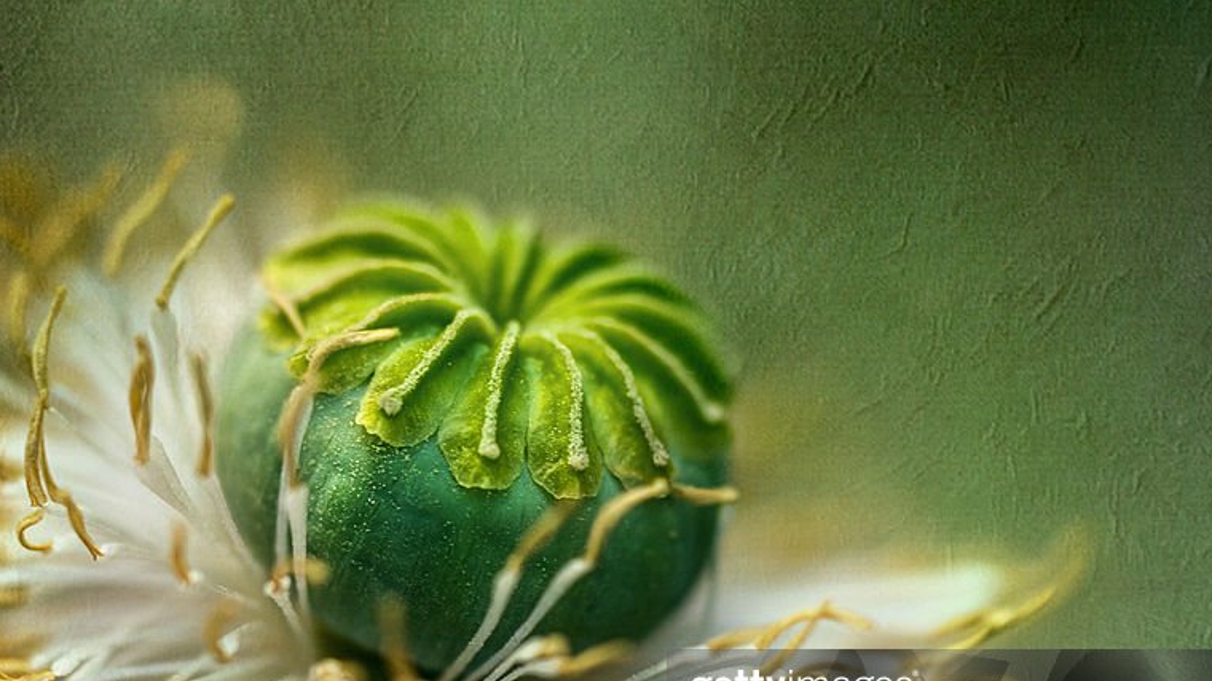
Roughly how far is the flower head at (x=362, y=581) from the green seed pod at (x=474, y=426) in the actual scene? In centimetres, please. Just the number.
0.7

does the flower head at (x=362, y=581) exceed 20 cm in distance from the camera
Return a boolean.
False

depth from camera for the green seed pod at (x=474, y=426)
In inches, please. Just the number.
4.0

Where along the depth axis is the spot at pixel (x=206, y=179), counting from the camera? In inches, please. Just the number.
4.6

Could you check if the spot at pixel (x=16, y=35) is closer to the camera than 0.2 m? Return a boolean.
True

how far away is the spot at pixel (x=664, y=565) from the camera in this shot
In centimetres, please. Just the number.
10.6

